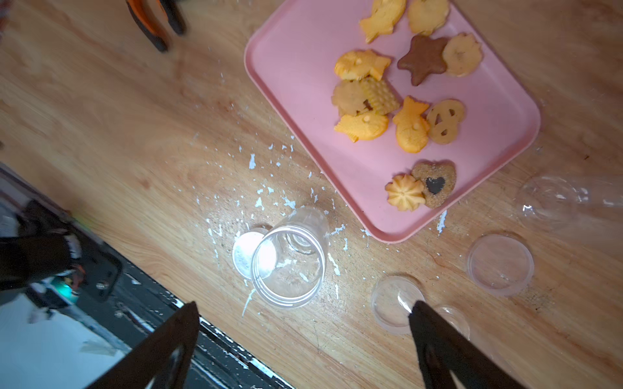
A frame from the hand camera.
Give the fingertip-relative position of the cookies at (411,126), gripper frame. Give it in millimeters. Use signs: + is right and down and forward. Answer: [+121, -36, +193]
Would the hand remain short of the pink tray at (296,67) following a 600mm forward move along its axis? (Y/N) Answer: N.
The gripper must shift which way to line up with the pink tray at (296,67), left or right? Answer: left
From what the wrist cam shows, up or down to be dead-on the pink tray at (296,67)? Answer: up
